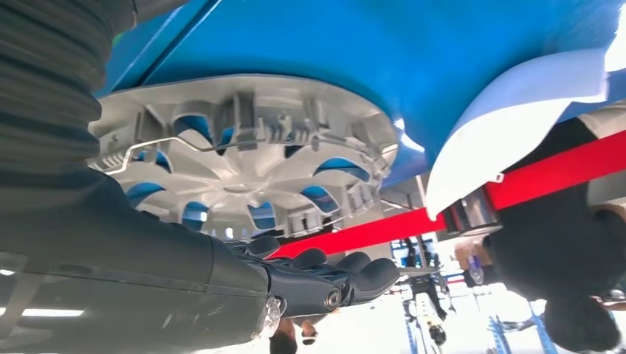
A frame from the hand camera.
What's the depth to the spot at pixel (x=533, y=126)? Use centimetres. Number only. -> 37.6
What's the depth to the spot at pixel (x=107, y=97)? Use centimetres. Number only. -> 23.4
What's the depth to the spot at pixel (x=221, y=137)? Use centimetres. Number only. -> 25.2
